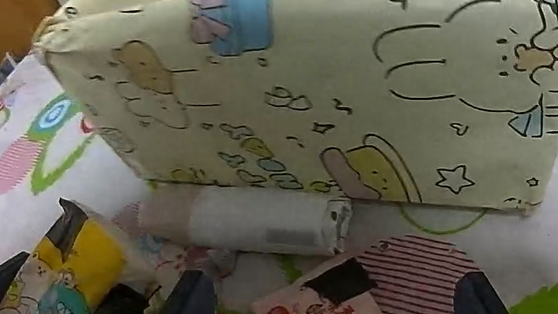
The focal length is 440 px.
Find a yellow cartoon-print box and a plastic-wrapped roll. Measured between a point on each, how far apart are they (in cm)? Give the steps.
Yellow cartoon-print box: at (248, 47), depth ~ 12.0 cm
Plastic-wrapped roll: at (189, 213), depth ~ 17.2 cm
Gap in the image plane ~ 6.4 cm
Depth gap = 17.2 - 12.0 = 5.2 cm
Total distance = sqrt(gap in the image plane**2 + depth gap**2) = sqrt(6.4**2 + 5.2**2) = 8.2 cm
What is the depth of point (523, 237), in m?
0.153
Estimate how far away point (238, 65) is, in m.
0.127
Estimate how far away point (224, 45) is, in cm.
12.2
